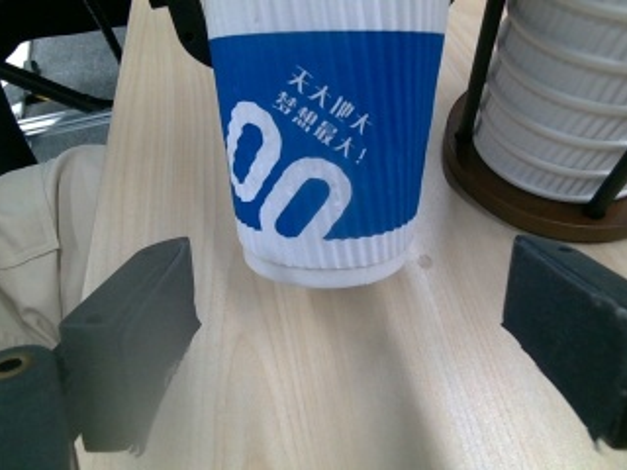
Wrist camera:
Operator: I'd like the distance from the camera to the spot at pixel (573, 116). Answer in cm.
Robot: about 14.8cm
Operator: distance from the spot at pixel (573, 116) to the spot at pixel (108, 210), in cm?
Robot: about 21.0cm
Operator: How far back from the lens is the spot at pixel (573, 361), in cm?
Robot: about 7.6cm
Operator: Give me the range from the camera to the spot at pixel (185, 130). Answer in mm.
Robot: about 246mm
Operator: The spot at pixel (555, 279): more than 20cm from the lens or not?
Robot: no
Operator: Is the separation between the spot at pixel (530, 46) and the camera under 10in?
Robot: yes
